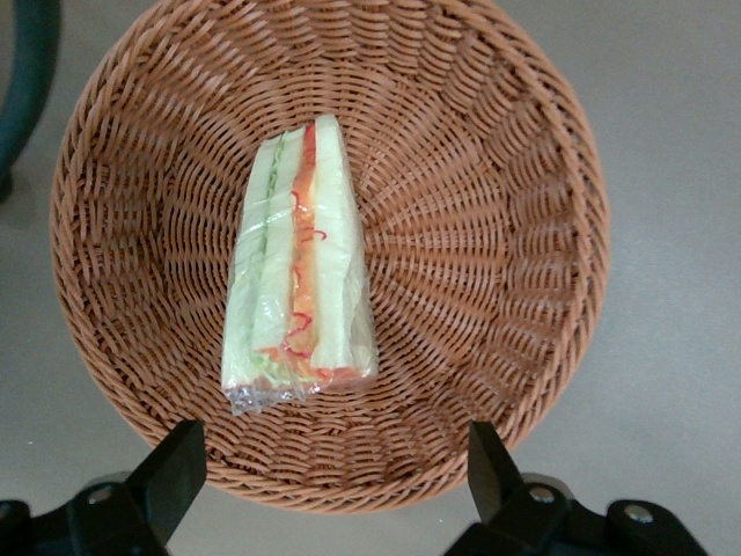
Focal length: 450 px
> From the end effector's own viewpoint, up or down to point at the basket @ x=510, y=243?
up
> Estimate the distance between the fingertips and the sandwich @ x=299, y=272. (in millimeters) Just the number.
63
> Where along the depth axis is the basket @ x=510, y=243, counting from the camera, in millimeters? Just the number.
265
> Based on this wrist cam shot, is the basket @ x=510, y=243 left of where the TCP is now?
no
